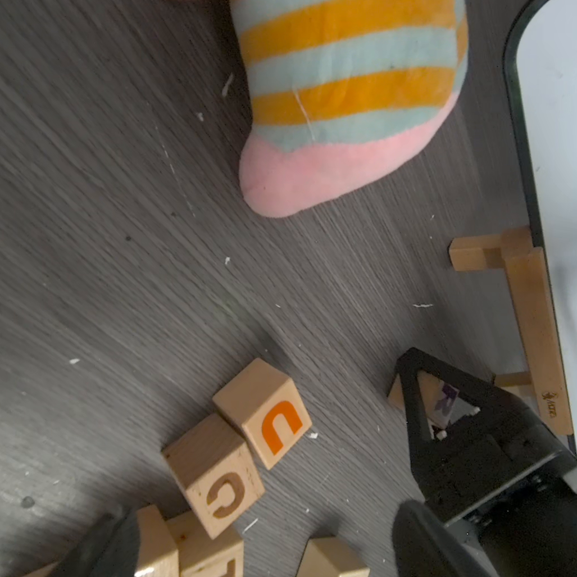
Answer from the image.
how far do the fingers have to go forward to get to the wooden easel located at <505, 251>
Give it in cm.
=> The wooden easel located at <505, 251>: 15.6 centimetres.
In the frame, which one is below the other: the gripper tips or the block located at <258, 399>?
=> In the frame, the gripper tips are below the block located at <258, 399>.
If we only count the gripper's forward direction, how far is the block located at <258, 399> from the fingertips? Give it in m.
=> About 0.066 metres.
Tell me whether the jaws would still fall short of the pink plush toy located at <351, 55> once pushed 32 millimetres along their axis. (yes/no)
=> Yes
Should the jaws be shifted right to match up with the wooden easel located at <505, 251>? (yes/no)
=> Yes
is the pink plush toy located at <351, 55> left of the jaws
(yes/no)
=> No
